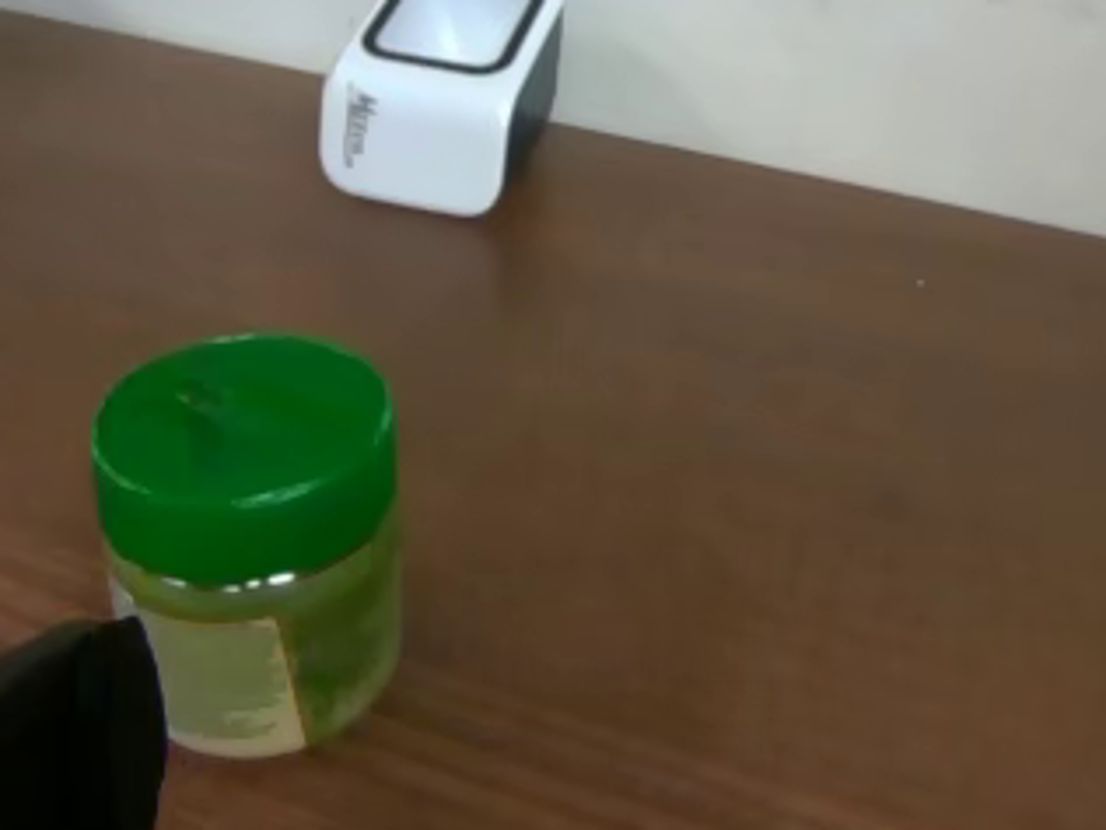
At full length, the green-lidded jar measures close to 0.100 metres.
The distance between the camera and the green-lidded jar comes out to 0.255 metres.
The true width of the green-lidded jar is 0.061 metres.
